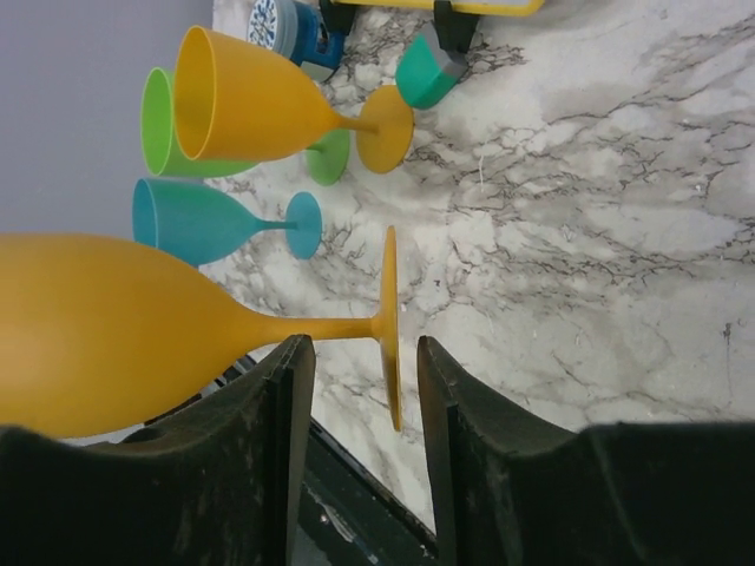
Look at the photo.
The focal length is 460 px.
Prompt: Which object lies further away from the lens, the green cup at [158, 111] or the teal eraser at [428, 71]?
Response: green cup

